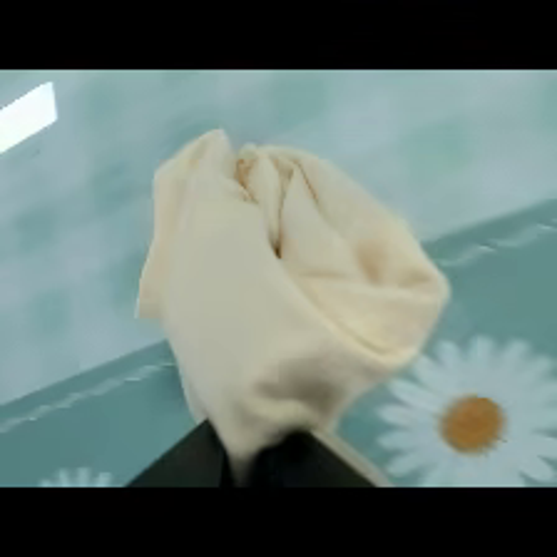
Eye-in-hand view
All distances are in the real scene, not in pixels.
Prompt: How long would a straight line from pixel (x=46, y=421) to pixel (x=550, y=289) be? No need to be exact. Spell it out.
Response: forty-one centimetres

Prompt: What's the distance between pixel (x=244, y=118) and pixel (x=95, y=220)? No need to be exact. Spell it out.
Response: fifteen centimetres

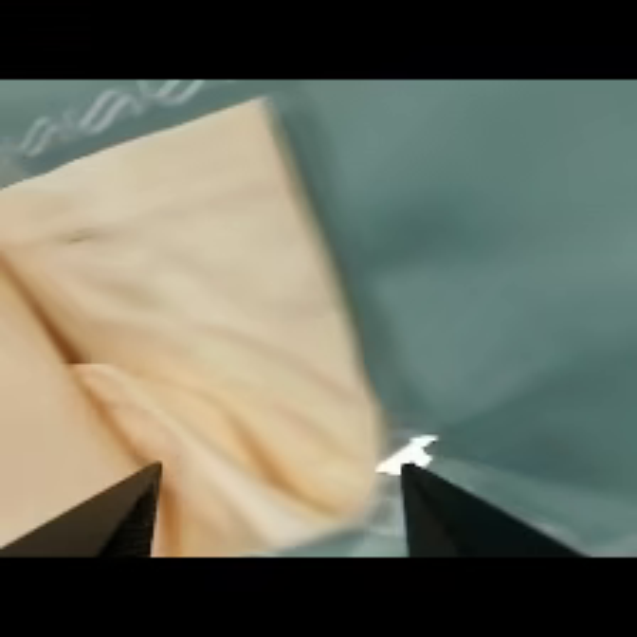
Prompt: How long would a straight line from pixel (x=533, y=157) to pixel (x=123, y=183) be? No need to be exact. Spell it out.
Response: twelve centimetres

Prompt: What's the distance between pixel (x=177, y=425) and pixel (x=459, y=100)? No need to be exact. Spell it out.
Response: fourteen centimetres

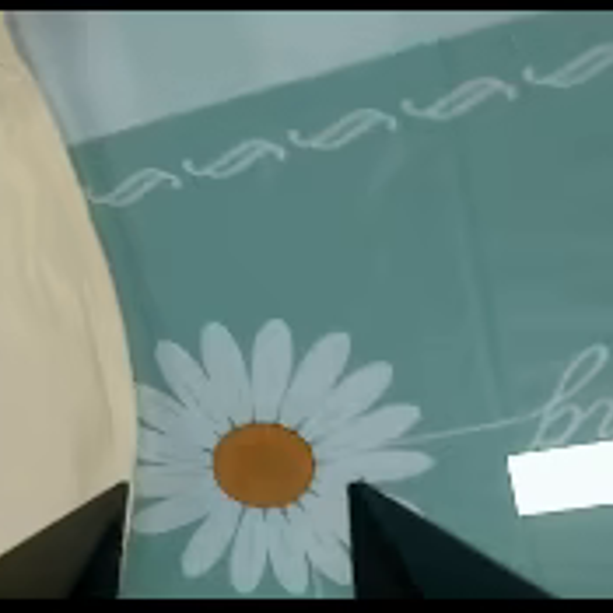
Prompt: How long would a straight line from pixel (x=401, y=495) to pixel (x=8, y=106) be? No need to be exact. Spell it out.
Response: twenty-one centimetres

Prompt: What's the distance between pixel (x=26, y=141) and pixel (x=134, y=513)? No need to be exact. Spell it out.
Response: sixteen centimetres

